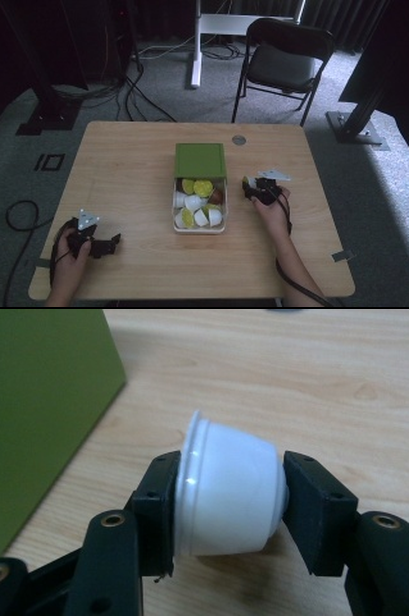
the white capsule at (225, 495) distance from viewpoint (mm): 78
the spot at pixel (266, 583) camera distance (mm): 102
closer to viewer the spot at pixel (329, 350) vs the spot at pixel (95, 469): spot at pixel (95, 469)
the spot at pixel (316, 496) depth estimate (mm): 73
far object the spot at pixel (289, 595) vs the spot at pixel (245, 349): spot at pixel (245, 349)
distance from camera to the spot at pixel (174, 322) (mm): 225
